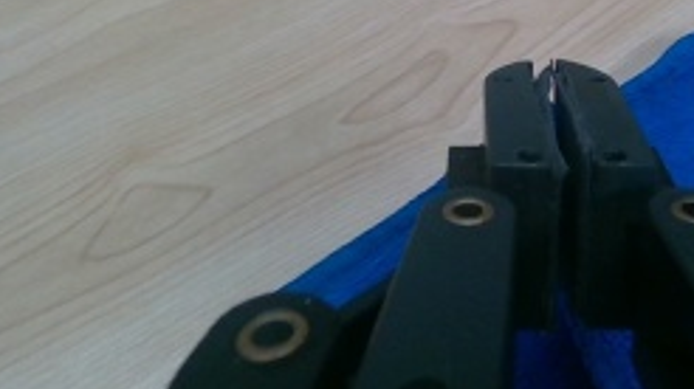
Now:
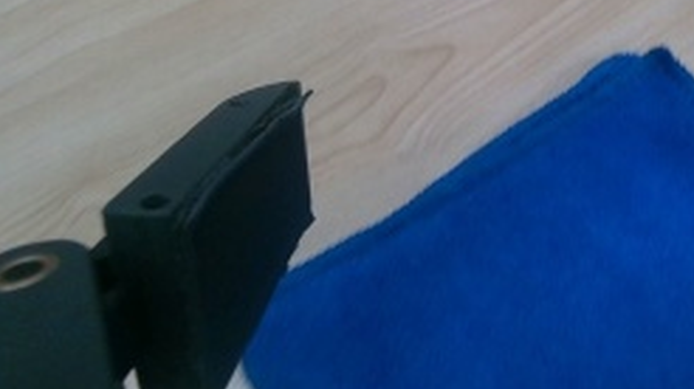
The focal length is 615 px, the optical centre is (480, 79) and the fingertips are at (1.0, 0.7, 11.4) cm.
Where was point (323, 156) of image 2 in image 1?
[386, 133]
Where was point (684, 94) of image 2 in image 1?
out of view
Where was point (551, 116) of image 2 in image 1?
[627, 94]
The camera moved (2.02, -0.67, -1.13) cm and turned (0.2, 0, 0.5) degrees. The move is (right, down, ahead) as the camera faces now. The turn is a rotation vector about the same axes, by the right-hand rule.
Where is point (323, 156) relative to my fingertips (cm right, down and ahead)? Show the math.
Match in image 1: (386, 133)
Lens distortion: small
With the camera's turn undone = (386, 133) rotated by (-0.2, 0, -0.5) degrees = (386, 136)
Parallax in x = 386 − 323 = 63 px
Pixels from centre = 386 − 480 = -94 px
Depth = (focal length × move right − pixels from centre × move ahead) ÷ parallax = (615 × 2.02 − (-94) × (-1.13)) ÷ 63 = (1242.3 − 106.22) ÷ 63 = 1136.08 ÷ 63 = 18.0 cm
Right of the camera = (x − centre x) × depth ÷ focal length = (323 − 480) × 18.0 ÷ 615 = -4.6 cm
Down from the camera = (y − centre y) × depth ÷ focal length = (156 − 79) × 18.0 ÷ 615 = 2.3 cm
From the fingertips = (right, down, depth) − fingertips = (-4.6, 2.3, 18.0) − (1.0, 0.7, 11.4) = (-5.6, 1.6, 6.6) cm
If I closed now, would that point be between the fingertips? no
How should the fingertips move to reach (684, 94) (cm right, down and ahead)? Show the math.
Match in image 1: out of view, so can't triangulate
Depth ≈ 19.4 cm
Right of the camera = (x − centre x) × depth ÷ focal length = (684 − 480) × 19.4 ÷ 615 = 6.4 cm
Down from the camera = (y − centre y) × depth ÷ focal length = (94 − 79) × 19.4 ÷ 615 = 0.5 cm
From the fingertips = (right, down, depth) − fingertips = (6.4, 0.5, 19.4) − (1.0, 0.7, 11.4) = (5.4, -0.2, 8.0) cm
If I closed now, would that point be between the fingertips? no
